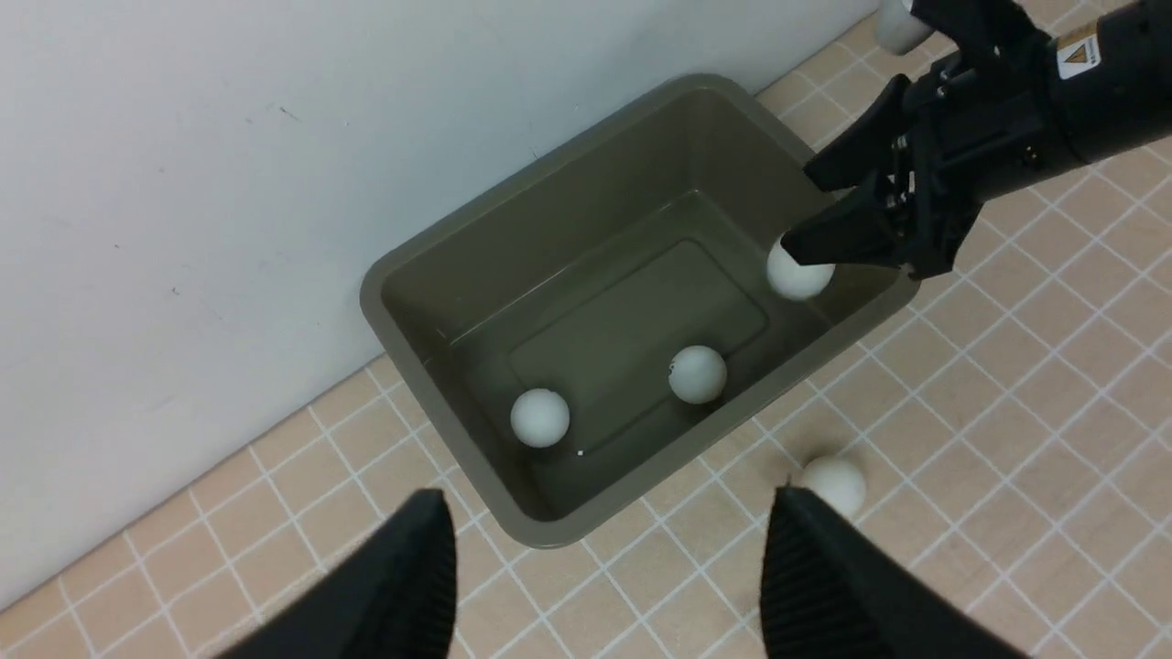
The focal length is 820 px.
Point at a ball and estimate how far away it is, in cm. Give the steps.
Position in the image: (538, 417)
Edge pixels: (539, 388), (539, 448)
Size in the image = 448 - 388 = 60 px
Actual size ≈ 3.9 cm
Distance = focal length * actual size / size in the image = 820 * 3.9 / 60 = 53.3 cm
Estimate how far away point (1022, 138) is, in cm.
35.3
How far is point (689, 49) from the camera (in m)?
0.599
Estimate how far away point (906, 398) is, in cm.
56.7
